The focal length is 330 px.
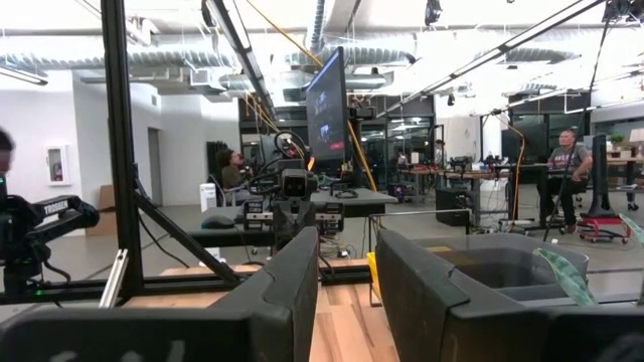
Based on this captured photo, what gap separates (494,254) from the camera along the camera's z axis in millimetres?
496

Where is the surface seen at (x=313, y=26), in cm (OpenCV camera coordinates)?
(-6.4, -160.8, 334.2)

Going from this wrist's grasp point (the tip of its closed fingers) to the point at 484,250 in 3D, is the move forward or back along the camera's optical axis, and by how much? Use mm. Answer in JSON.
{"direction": "forward", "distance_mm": 388}

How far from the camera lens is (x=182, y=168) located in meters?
4.94

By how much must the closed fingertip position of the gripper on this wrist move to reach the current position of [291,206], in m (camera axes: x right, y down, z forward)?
(-0.061, 0.025, 0.474)

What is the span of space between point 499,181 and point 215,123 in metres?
3.98

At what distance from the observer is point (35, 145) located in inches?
155.41

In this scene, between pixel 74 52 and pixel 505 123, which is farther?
pixel 505 123

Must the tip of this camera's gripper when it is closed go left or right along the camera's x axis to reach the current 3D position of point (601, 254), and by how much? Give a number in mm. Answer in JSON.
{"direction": "right", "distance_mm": 2714}

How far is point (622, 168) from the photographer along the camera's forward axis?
398.5 centimetres

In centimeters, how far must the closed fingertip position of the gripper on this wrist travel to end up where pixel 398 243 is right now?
2.2

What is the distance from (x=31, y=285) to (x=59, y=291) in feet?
0.19

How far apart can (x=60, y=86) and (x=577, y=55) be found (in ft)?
21.27

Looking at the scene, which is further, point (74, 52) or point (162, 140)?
point (162, 140)

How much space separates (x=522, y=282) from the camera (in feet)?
1.56

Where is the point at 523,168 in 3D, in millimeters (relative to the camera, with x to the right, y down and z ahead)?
(2336, -161, 3695)

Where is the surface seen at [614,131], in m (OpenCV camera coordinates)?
(4.105, -0.714, 4.485)

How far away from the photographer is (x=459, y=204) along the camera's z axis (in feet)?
13.13

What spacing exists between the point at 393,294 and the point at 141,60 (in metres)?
4.44

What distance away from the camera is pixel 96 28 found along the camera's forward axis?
3.42 metres

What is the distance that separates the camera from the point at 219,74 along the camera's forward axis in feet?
14.44

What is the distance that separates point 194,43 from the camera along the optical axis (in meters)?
3.64

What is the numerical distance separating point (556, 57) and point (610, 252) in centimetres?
245.8

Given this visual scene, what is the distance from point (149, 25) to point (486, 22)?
376.3cm
